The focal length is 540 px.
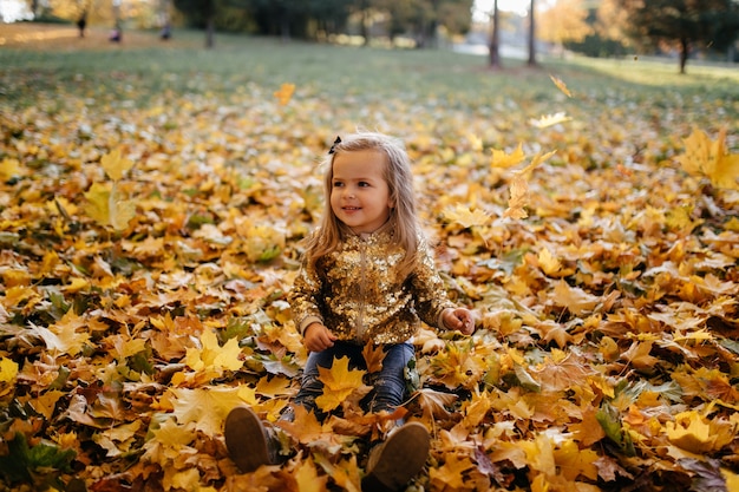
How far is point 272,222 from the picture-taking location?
3479 millimetres

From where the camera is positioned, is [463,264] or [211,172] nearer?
[463,264]

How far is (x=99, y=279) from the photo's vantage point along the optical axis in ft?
8.43

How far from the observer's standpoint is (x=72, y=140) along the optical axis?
17.3ft

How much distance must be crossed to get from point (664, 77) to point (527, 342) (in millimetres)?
12489

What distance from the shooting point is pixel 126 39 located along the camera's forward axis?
22906mm

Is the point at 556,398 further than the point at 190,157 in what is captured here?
No

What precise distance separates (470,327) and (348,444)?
525 mm

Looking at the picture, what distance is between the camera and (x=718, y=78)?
31.1 ft

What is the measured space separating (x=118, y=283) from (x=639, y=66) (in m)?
17.1

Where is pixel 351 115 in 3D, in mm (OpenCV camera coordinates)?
(-284, -2032, 8344)

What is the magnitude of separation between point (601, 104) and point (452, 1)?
30653 mm

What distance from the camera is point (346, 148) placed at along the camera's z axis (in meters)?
1.80

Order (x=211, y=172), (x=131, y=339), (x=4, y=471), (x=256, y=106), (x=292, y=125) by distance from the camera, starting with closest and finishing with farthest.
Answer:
(x=4, y=471) < (x=131, y=339) < (x=211, y=172) < (x=292, y=125) < (x=256, y=106)

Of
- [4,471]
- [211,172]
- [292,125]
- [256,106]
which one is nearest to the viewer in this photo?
[4,471]

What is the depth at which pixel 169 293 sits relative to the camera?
2428 millimetres

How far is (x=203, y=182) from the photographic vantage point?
411 centimetres

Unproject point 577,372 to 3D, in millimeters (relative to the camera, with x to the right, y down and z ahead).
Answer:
(706, 428, 1824)

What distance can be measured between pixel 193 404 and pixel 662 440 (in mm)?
1338

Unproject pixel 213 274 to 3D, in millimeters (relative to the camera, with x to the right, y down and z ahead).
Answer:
(-790, 143, 2719)

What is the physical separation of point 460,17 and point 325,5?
9.75 m

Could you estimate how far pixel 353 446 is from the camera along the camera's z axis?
1.49 m

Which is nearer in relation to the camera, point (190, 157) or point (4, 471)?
point (4, 471)
